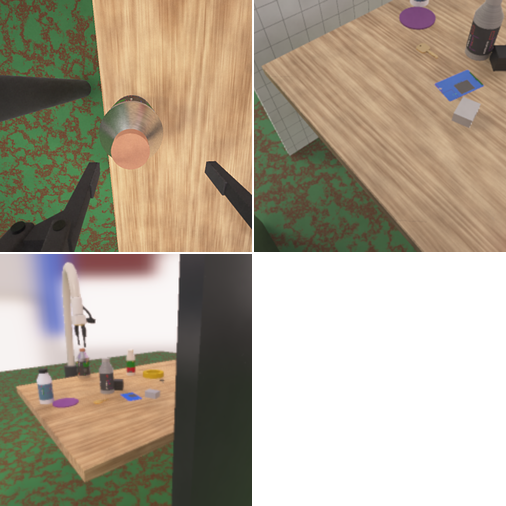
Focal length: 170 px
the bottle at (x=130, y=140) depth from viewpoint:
12.7 cm
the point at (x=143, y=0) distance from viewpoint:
23.1 cm
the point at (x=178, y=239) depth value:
33.1 cm
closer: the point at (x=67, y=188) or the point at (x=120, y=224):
the point at (x=120, y=224)
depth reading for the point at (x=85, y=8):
80.0 cm
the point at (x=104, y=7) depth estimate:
23.6 cm
